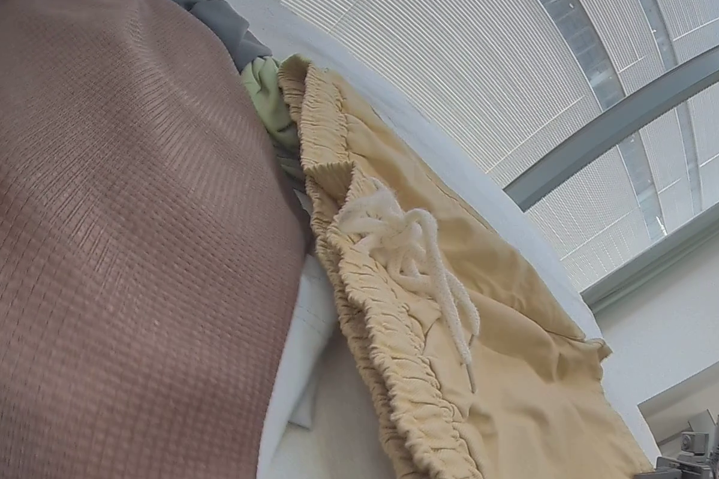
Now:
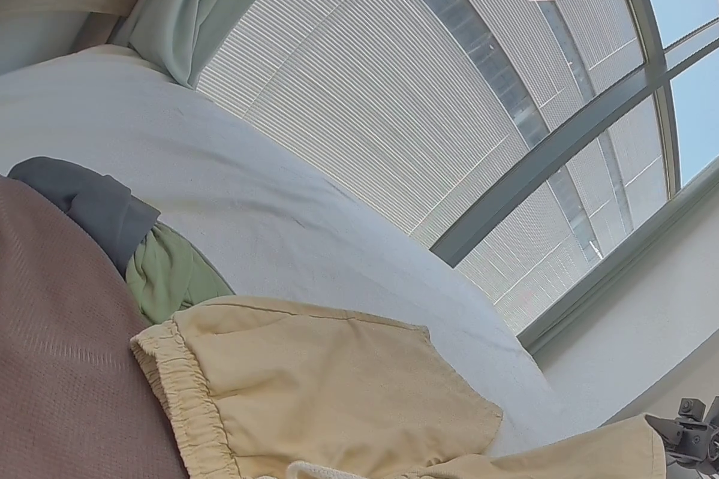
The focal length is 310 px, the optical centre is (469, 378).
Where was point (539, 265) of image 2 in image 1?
[600, 234]
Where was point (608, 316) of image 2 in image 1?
[665, 296]
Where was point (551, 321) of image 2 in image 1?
[605, 293]
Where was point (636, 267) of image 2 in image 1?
[699, 249]
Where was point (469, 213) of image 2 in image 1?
[536, 169]
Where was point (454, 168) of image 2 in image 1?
[526, 121]
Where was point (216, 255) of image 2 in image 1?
hidden
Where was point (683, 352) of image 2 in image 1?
out of view
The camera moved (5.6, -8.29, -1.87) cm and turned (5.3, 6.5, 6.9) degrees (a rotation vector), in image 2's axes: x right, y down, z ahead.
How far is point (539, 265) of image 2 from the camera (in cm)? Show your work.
In image 1: (600, 234)
Lens distortion: too large to triangulate
Estimated depth ≈ 191.5 cm
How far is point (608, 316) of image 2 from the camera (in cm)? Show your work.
In image 1: (665, 296)
Lens distortion: too large to triangulate
Estimated depth ≈ 210.0 cm
